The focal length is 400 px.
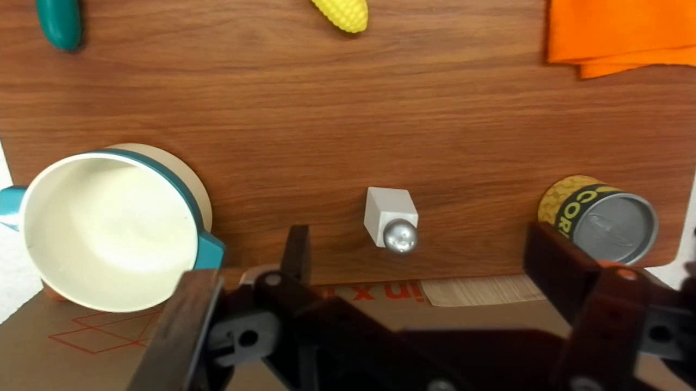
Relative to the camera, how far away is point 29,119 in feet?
1.04

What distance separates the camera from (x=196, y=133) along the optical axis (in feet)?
1.07

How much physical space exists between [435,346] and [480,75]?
0.924ft

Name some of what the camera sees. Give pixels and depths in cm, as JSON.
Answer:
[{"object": "can", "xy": [598, 219], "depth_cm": 30.0}]

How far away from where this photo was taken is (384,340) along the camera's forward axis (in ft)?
0.27

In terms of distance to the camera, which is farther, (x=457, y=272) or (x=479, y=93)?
(x=457, y=272)

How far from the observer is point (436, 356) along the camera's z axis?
8.0cm

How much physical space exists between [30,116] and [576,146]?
448 mm

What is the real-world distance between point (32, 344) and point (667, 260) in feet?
1.85

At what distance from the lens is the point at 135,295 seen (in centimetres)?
31.6

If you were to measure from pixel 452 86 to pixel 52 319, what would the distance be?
40.3cm

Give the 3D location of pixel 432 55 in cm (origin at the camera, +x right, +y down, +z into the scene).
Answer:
(6.6, -11.2, 31.6)

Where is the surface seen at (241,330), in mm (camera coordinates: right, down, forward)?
(-30, 37, 110)

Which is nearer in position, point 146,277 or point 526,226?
point 146,277

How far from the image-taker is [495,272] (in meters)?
0.37

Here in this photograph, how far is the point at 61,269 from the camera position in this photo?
0.997 feet

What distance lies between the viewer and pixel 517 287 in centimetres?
36.4

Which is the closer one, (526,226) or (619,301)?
(619,301)
